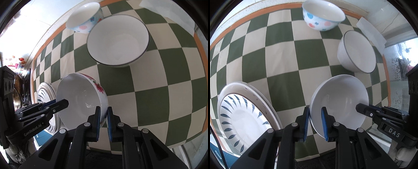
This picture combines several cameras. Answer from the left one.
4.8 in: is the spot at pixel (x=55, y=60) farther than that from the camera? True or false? true
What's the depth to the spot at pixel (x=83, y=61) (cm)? It's about 20.9 cm away.
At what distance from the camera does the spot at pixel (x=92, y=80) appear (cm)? Roughly 11.0 cm from the viewpoint.
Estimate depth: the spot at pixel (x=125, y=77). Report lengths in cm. Around 16.5 cm.
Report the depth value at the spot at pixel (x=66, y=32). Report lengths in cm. 25.0 cm from the camera.
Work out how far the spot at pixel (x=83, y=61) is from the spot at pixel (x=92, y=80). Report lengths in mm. They're about 125 mm apart.
